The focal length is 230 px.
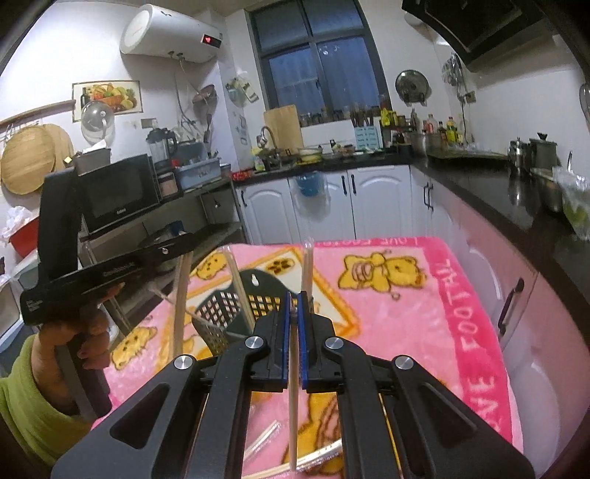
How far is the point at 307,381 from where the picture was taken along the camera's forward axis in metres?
0.066

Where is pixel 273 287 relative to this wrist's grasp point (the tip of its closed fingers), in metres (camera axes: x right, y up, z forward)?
(-0.029, -0.029, 0.191)

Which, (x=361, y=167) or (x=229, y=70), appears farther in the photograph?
(x=229, y=70)

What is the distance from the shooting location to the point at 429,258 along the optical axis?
1.689 ft

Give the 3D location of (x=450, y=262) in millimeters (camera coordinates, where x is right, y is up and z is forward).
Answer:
(396, -52, 467)

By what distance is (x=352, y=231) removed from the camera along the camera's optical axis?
5.075 feet

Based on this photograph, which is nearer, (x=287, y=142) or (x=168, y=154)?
(x=168, y=154)

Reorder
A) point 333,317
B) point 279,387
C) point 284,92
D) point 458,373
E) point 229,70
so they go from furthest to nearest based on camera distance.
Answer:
point 284,92 > point 229,70 > point 333,317 > point 458,373 > point 279,387

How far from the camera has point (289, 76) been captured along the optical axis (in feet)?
5.873

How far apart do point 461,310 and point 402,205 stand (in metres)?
1.143

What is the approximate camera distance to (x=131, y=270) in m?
0.123

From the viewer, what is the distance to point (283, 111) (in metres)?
1.806

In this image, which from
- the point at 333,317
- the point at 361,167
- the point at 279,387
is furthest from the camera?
the point at 361,167

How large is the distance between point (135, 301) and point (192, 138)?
1.400 meters

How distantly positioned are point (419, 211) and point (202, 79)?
6.838ft

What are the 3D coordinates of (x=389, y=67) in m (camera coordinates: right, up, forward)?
(0.814, 1.478, 1.357)

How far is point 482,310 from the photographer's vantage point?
298 mm

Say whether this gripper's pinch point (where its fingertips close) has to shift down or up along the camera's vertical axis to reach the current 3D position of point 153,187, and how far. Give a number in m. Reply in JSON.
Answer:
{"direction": "up", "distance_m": 0.295}

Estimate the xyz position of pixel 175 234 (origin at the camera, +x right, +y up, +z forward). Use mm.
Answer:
(-675, 43, 1182)

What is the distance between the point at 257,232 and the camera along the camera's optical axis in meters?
1.777

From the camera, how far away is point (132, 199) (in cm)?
83.0

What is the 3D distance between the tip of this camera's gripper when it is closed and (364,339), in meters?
0.281

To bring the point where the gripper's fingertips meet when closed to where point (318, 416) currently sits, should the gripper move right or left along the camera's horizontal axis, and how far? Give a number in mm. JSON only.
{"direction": "right", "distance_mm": 33}

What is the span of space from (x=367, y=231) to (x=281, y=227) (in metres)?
0.632

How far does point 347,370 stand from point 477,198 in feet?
1.694

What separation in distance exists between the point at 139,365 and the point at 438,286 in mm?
661
